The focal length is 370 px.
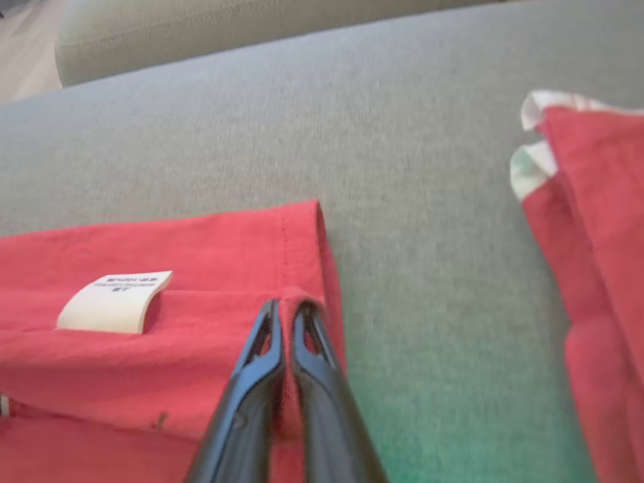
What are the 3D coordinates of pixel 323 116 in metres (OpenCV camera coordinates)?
(0.000, -0.068, 0.208)

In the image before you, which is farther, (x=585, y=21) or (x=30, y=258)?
(x=585, y=21)

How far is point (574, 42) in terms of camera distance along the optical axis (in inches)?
8.45

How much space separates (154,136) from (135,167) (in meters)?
0.027

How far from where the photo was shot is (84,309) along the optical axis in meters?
0.129

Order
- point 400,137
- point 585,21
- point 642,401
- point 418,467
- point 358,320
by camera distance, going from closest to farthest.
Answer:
point 642,401 → point 418,467 → point 358,320 → point 400,137 → point 585,21

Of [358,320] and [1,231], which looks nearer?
[358,320]

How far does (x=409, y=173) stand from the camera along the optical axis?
6.84 inches

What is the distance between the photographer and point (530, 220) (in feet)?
0.448

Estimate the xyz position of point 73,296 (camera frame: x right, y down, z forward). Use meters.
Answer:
(-0.100, 0.022, 0.136)

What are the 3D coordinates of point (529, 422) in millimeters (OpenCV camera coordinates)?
(65, 57, 116)

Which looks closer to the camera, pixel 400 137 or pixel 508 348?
pixel 508 348

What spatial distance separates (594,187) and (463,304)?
53 mm

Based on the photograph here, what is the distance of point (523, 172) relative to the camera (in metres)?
0.141

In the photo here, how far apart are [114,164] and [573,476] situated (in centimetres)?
26.1

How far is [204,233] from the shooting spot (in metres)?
0.157

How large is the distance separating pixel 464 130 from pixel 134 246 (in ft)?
0.531

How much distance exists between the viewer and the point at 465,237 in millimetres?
152

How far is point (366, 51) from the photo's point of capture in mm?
242

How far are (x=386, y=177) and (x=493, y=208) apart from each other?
46 mm

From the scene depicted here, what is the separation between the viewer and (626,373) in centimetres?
8.8

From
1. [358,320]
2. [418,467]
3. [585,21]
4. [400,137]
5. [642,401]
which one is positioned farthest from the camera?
[585,21]

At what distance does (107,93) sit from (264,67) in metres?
0.134
